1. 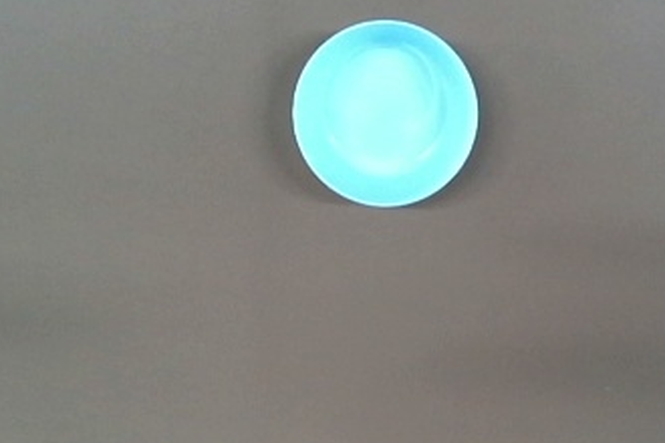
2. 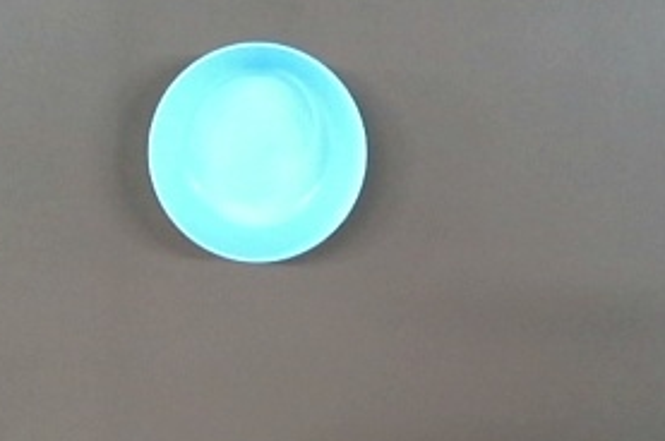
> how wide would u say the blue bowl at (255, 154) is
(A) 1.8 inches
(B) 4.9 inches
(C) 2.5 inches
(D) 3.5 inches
B
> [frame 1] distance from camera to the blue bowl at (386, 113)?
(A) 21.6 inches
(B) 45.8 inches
A
